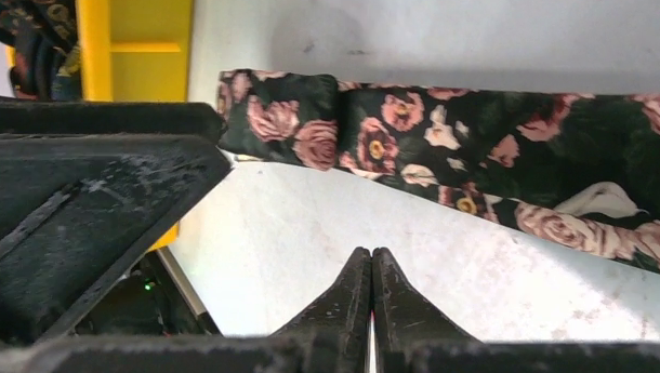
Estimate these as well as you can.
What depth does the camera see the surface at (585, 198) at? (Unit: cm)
The camera is 11.4 cm from the surface at (585, 198).
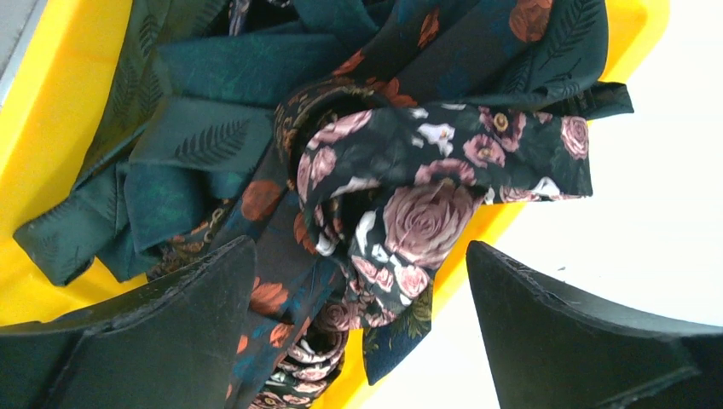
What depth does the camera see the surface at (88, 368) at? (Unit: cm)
The camera is 6.0 cm from the surface at (88, 368).
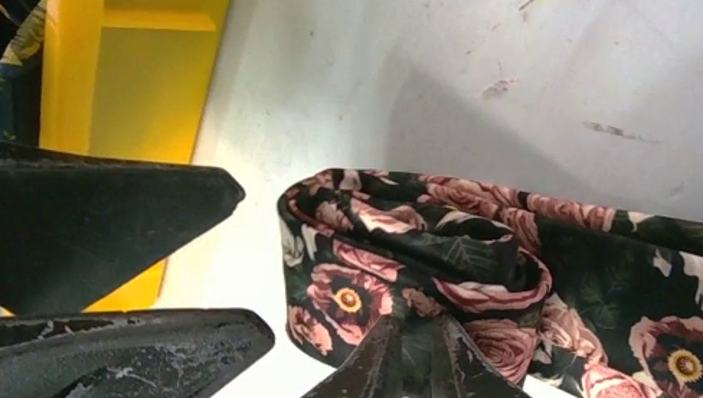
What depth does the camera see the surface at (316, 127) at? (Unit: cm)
The camera is 20.9 cm from the surface at (316, 127).
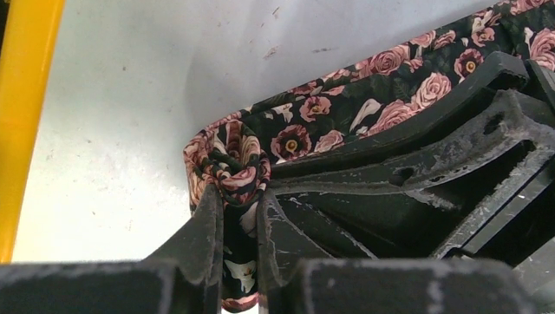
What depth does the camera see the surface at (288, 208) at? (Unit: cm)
The camera is 16.6 cm from the surface at (288, 208).
